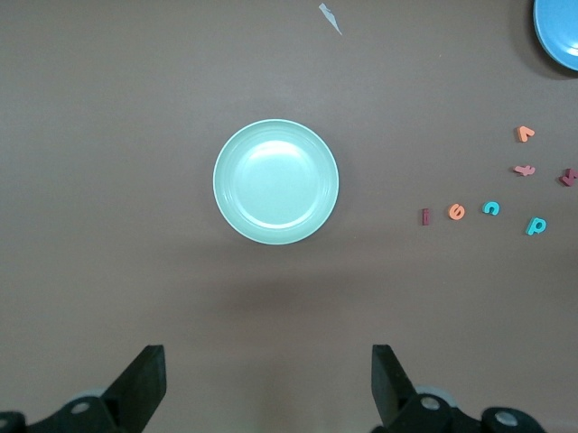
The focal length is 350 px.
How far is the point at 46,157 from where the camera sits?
0.562 m

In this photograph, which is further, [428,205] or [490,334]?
[490,334]

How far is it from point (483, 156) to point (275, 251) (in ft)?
1.242

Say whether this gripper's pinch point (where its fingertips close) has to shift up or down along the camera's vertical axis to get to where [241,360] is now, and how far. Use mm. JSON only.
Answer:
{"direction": "down", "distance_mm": 189}

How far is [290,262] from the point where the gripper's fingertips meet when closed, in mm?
433

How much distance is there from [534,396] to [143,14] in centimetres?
94.1

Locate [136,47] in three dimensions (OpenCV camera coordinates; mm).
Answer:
(-240, -268, 537)

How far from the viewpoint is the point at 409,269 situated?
60.3 cm

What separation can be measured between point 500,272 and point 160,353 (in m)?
0.625

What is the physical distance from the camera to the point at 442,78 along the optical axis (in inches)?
21.76

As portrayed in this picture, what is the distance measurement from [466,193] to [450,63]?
0.210m

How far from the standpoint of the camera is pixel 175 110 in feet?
1.816

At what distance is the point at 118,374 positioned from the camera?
2.054 feet

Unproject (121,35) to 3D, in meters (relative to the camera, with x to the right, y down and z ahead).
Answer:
(-0.262, -0.285, 0.534)

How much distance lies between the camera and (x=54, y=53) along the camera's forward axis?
53.7 centimetres

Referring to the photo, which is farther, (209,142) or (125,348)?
(125,348)

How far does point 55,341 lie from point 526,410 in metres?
0.871

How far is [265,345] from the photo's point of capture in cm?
62.1

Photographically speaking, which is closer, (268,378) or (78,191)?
(78,191)

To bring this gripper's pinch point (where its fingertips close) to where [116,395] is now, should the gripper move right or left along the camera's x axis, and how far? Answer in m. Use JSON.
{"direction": "left", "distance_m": 0.047}

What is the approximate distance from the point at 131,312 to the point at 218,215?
0.233 m

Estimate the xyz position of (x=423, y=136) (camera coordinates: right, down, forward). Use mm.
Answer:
(213, -136, 567)

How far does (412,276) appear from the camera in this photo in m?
0.605

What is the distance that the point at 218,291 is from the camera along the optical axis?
603 millimetres

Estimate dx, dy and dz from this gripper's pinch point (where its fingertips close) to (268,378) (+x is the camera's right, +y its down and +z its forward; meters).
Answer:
(-0.032, 0.224, 0.467)
